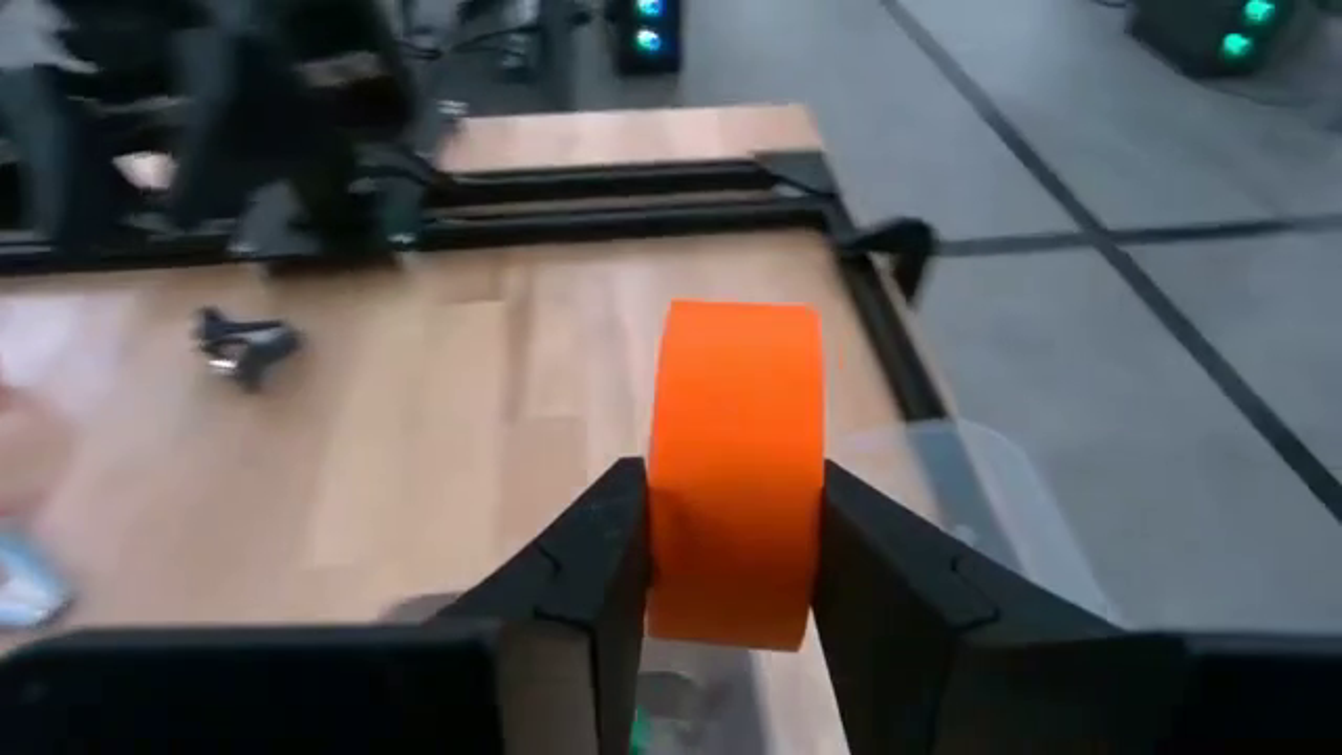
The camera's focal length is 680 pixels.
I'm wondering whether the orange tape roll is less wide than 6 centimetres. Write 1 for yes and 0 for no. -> 1
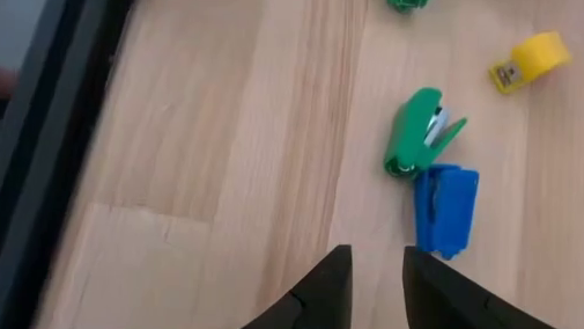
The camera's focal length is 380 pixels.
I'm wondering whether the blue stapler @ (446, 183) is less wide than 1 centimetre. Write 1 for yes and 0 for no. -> 0
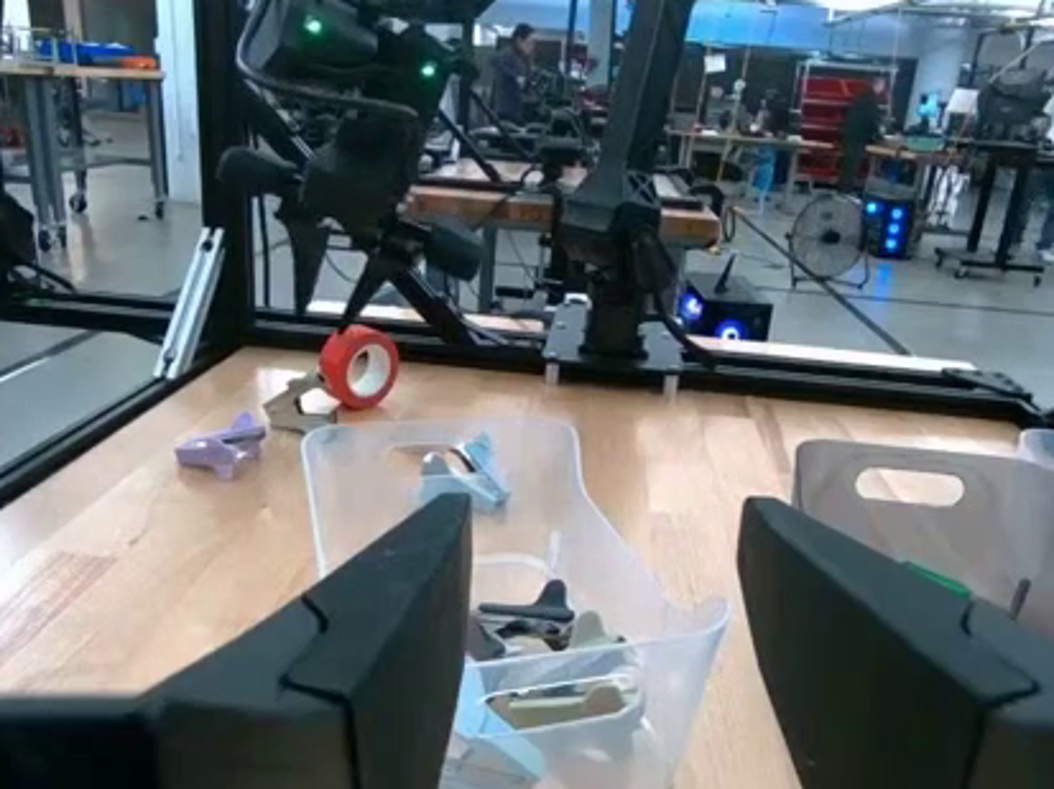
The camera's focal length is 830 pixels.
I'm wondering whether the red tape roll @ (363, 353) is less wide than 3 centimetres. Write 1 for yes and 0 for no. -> 0
